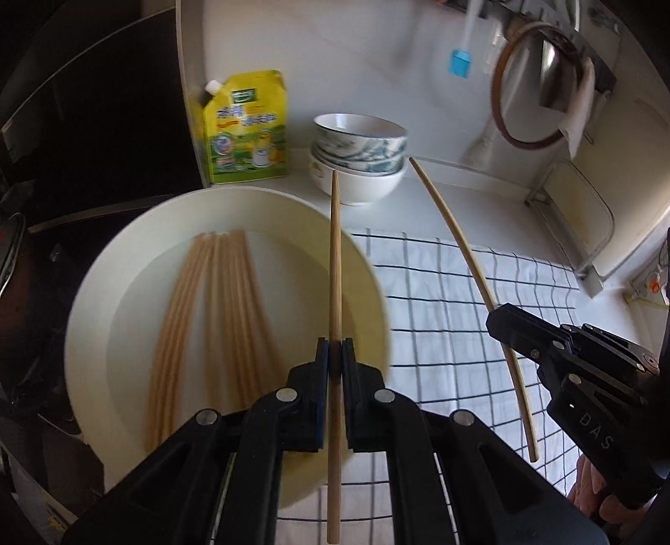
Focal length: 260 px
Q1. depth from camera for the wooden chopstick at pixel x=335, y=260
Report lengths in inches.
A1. Its depth is about 5.7 in.

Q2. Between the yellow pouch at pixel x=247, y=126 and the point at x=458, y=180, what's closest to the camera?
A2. The yellow pouch at pixel x=247, y=126 is closer to the camera.

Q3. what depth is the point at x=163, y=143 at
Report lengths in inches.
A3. Roughly 9.9 in.

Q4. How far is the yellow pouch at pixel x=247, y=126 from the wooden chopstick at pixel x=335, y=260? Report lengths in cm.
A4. roughly 30.4 cm

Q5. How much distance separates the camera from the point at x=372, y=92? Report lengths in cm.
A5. I'd say 30.1 cm.

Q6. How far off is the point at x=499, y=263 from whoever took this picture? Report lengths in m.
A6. It's about 0.312 m away.

